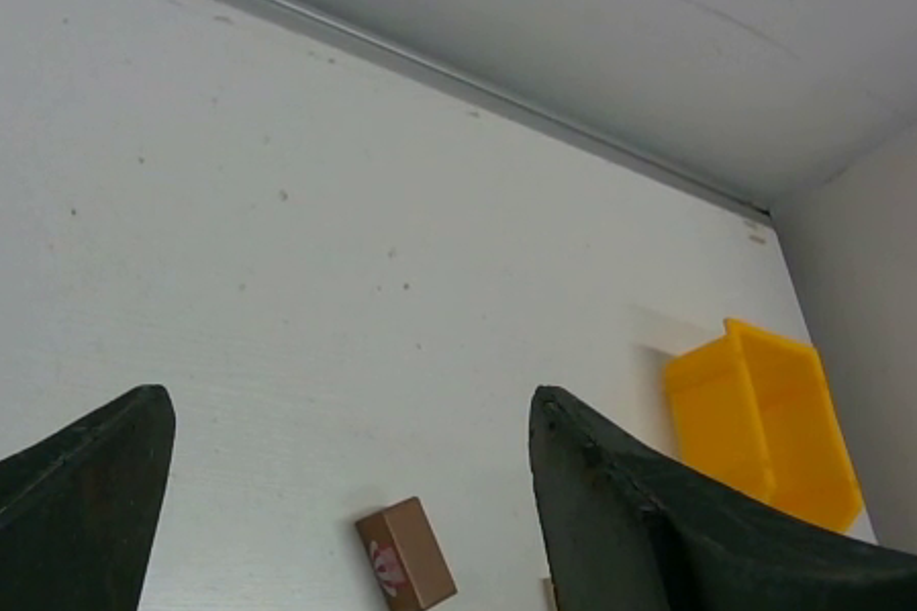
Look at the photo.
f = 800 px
width of the dark reddish-brown block (centimetres)? No need to be exact. Write numbers in words.
Answer:
four centimetres
The dark reddish-brown block, length end to end (centimetres)? No need to be exact. Write numbers in words.
Answer:
six centimetres
the depth at the yellow bin (centimetres)? No need to be exact. Write numbers in words.
Answer:
fifty-eight centimetres
